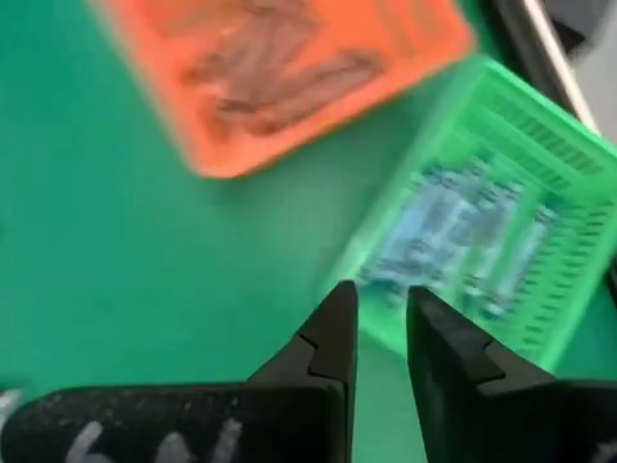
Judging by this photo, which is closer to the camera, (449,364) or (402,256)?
(449,364)

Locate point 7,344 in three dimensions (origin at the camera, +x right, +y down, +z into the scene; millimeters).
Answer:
(-165, 62, 241)

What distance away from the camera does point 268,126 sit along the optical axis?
0.843 ft

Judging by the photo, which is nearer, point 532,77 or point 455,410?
point 455,410

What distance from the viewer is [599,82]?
119.3cm

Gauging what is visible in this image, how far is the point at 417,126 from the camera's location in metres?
0.27

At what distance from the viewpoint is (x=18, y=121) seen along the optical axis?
0.27 meters

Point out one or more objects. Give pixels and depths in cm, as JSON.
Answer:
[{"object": "green tray", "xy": [508, 245], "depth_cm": 24.4}]

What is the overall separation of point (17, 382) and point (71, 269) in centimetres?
6.5

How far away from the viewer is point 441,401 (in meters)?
0.07

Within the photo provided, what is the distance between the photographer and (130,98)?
26.6 cm

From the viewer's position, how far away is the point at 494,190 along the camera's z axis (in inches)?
9.76

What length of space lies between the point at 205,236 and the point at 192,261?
0.055 feet

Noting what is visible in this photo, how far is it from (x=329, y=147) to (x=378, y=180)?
37mm

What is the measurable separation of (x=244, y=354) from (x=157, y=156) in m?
0.13

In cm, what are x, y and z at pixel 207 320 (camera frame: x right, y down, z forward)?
(-5.7, 5.1, 24.5)

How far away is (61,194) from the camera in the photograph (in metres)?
0.26
